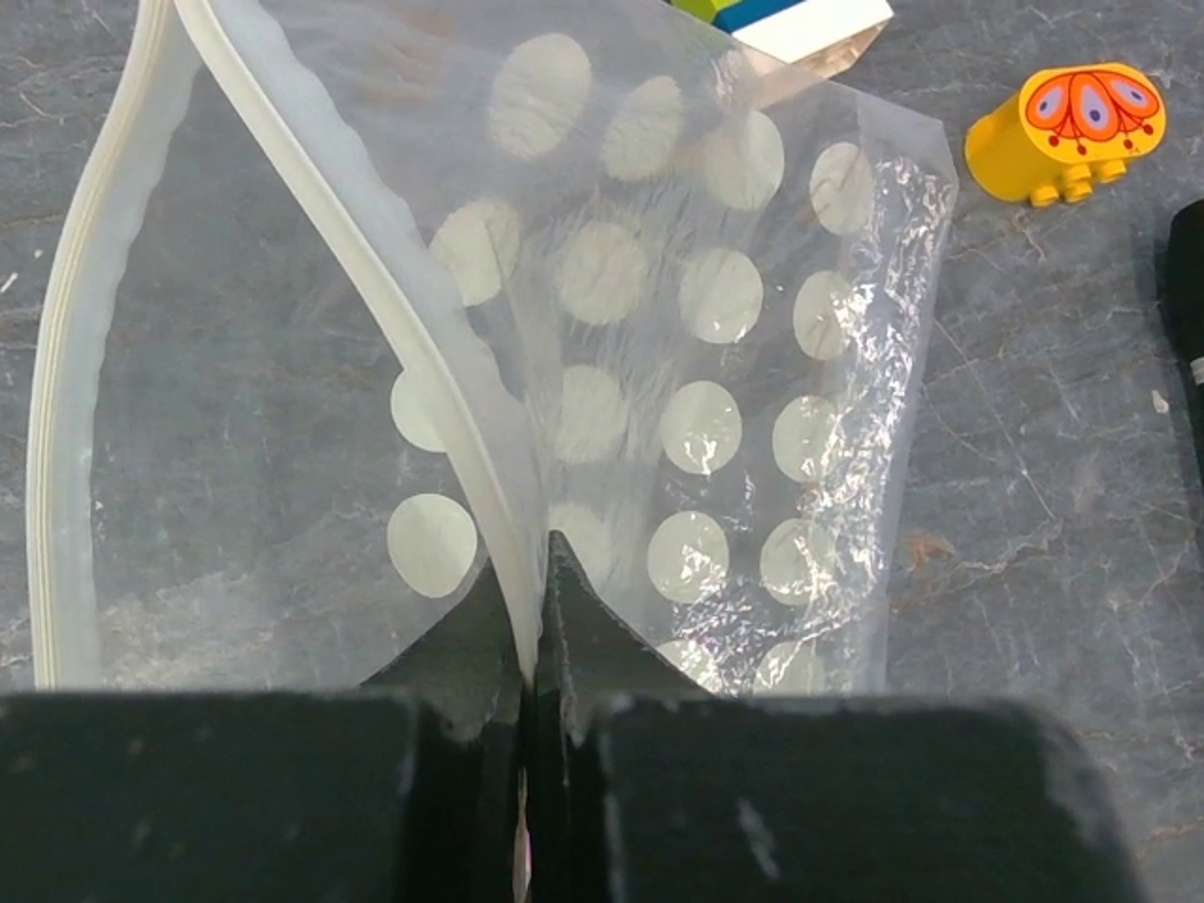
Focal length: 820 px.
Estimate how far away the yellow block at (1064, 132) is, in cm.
32.5
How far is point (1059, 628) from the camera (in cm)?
30.1
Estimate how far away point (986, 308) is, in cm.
32.0
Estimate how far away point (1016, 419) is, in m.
0.31
